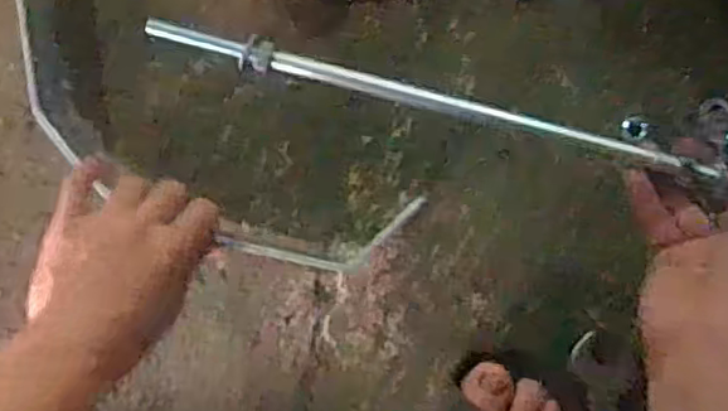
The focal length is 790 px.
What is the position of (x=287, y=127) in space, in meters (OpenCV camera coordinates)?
(-0.058, -0.061, 0.610)

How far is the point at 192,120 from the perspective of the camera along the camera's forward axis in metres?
0.611

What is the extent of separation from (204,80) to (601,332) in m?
0.351

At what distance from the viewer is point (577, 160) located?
0.574 metres

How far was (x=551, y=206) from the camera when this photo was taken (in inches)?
22.95

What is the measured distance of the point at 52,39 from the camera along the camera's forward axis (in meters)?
0.604

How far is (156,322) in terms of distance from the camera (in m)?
0.526

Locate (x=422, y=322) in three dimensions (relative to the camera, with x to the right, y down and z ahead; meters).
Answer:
(0.045, 0.085, 0.602)

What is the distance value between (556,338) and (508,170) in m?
0.128

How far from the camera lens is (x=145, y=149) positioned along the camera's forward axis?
616 millimetres

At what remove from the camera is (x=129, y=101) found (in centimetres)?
61.4

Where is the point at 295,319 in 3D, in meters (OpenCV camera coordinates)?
(-0.051, 0.084, 0.619)

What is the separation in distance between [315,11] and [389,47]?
0.062 meters

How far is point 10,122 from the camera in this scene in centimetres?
62.2

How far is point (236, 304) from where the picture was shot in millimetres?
621

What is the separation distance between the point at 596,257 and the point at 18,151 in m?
0.448
